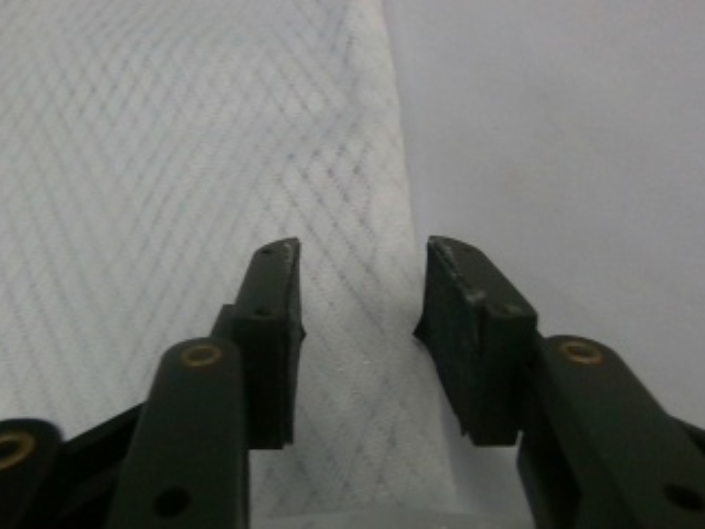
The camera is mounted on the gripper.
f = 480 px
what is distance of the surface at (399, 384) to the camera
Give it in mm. 110 mm
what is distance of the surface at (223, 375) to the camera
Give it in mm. 65 mm
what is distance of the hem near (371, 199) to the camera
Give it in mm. 128 mm
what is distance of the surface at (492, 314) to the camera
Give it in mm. 72 mm
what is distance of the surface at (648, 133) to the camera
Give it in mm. 133 mm
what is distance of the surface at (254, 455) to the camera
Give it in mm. 101 mm
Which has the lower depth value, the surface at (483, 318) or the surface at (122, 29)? The surface at (483, 318)
